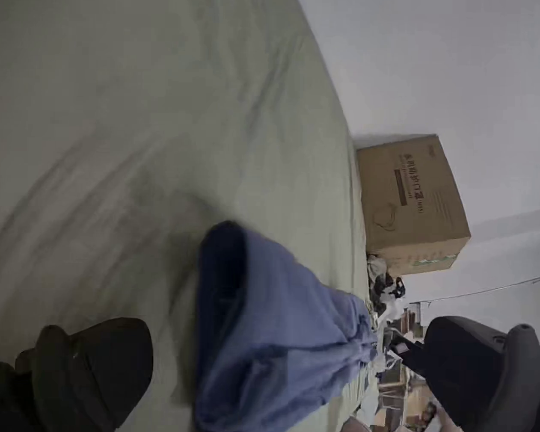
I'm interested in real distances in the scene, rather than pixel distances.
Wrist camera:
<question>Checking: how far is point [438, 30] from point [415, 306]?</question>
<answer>306.2 cm.</answer>
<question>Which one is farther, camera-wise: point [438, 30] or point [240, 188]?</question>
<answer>Point [438, 30].</answer>
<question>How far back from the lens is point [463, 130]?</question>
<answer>98.3 cm.</answer>
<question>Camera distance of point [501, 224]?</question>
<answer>174.0 cm.</answer>
